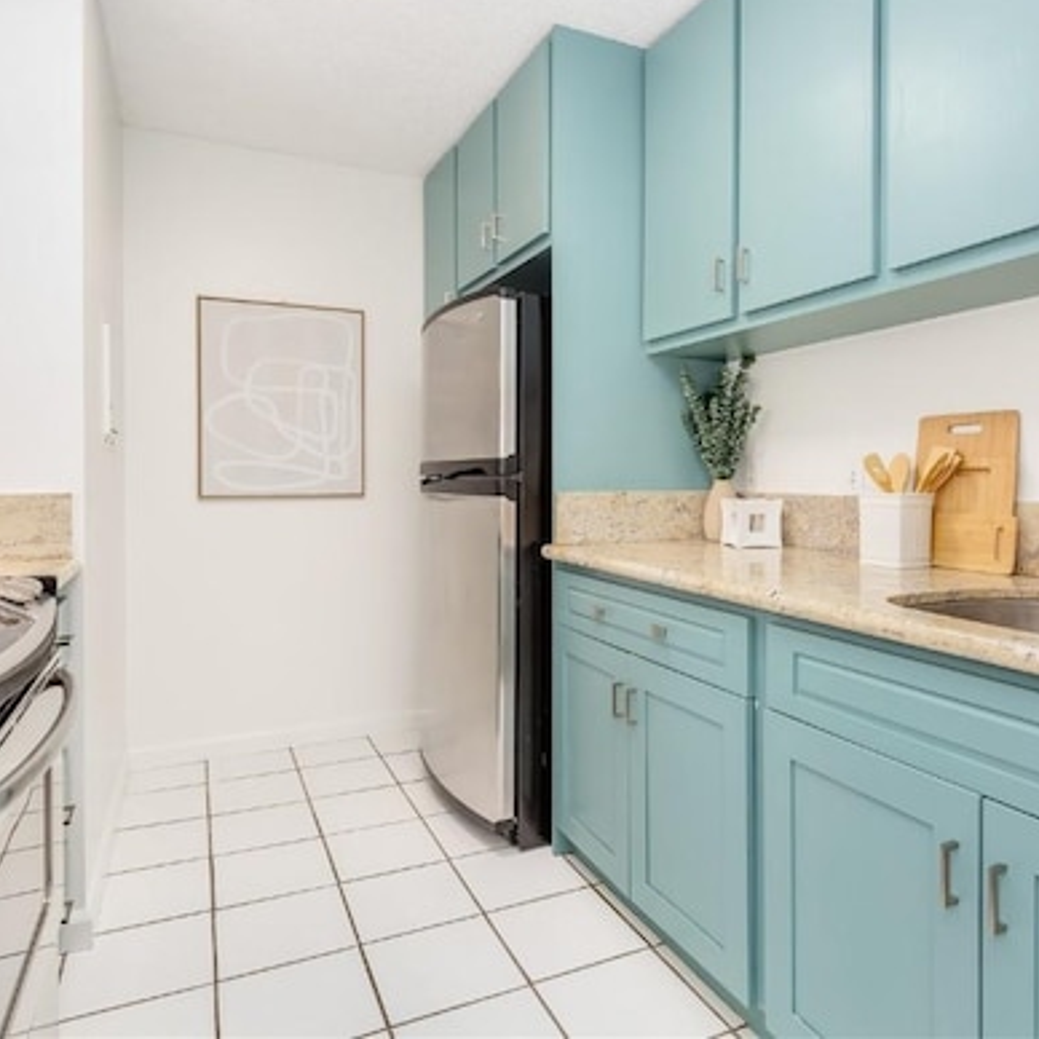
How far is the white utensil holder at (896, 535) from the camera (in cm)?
176.1
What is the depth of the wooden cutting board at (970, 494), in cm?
172.7
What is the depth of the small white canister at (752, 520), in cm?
218.6
